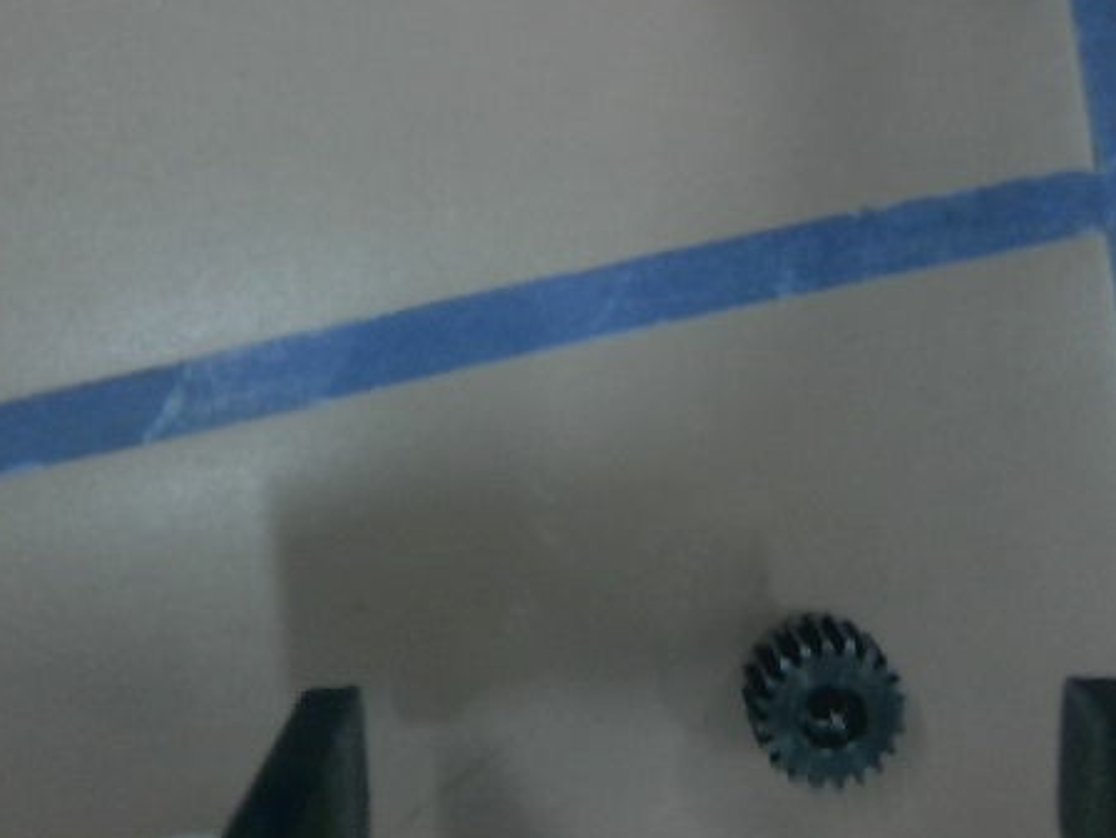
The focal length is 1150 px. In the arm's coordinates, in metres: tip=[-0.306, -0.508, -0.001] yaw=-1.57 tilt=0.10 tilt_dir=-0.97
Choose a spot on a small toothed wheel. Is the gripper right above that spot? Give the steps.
Small toothed wheel: pixel (821, 695)
Where the gripper would land: (695, 684)
Offset right in the image ≈ 0.017 m
Offset up in the image ≈ 0.000 m
Image right, in the arm's axes = (cos(yaw), sin(yaw)) = (cos(-1.57), sin(-1.57)) = (0.001, -1.000)
Image up, in the arm's axes = (-sin(yaw), cos(yaw)) = (1.000, 0.001)
Move = offset right × image right + offset up × image up = 0.017 × (0.001, -1.000) + 0.000 × (1.000, 0.001) = (0.000, -0.017) m
New position = tip + move = (-0.306, -0.508) + (0.000, -0.017) = (-0.306, -0.525) m
Length of the move = √(0.000² + (-0.017)²) = 0.017 m
Lined up (within 0.02 m)? 0.017 < 0.02, so yes
